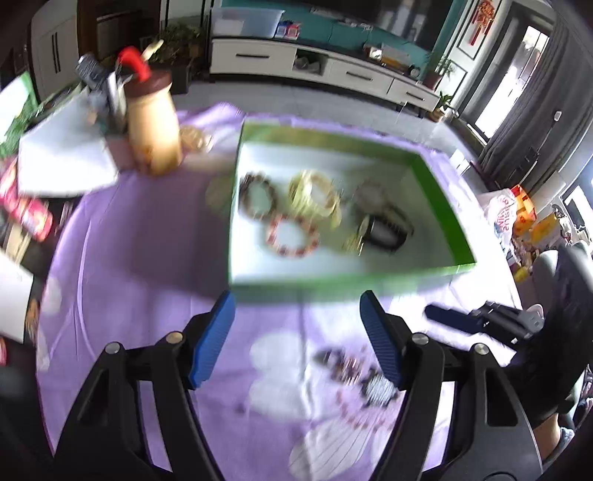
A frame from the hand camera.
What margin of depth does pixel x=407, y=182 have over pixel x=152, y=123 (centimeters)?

14.3 cm behind.

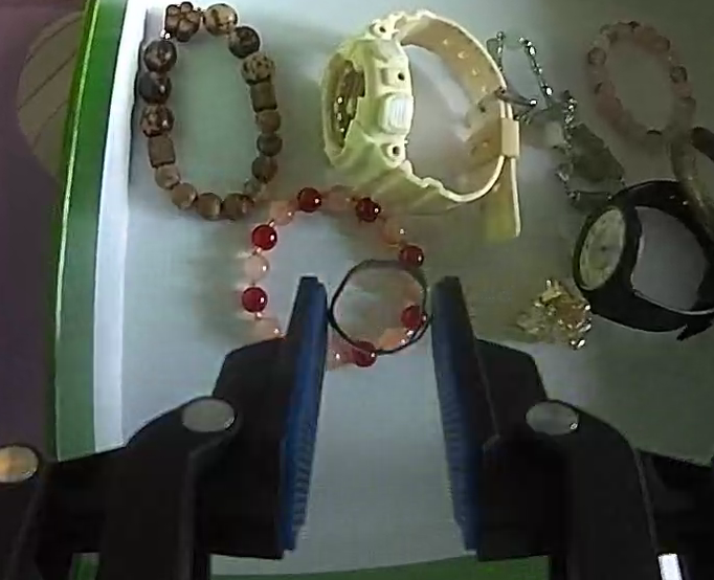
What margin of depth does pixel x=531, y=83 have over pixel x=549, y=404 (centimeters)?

14.1 cm behind.

